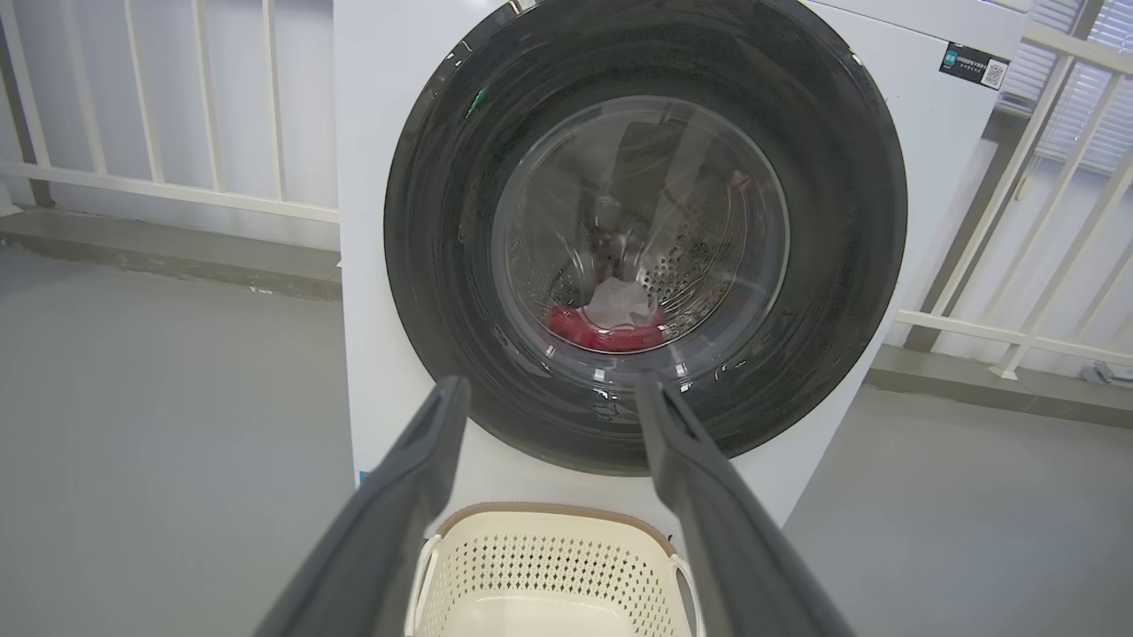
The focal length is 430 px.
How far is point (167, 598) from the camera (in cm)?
46.2
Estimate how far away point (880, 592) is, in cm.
61.6
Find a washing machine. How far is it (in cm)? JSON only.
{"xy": [651, 173], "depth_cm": 40.5}
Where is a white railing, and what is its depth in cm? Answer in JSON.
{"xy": [151, 187], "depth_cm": 101.6}
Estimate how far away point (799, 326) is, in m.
0.410
